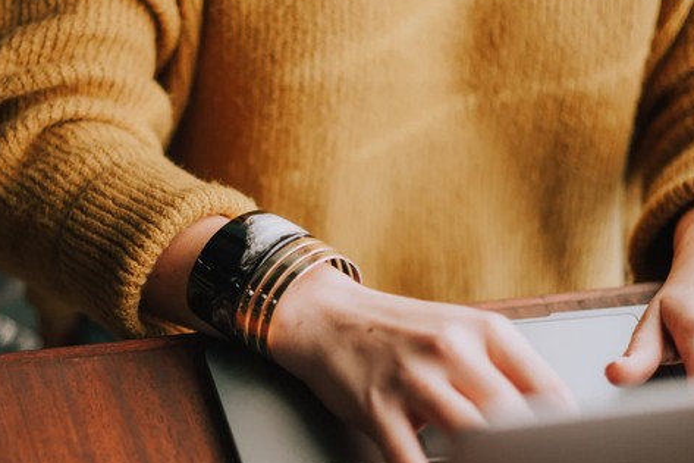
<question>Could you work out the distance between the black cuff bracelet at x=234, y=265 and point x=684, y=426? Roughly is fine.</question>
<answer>296 mm</answer>
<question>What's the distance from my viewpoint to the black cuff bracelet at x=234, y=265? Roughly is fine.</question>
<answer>702 mm, roughly.</answer>
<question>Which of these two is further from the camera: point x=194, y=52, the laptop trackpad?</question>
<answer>Looks like point x=194, y=52.</answer>
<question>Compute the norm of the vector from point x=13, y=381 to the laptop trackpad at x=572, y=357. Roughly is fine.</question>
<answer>About 277 mm, straight-line.</answer>
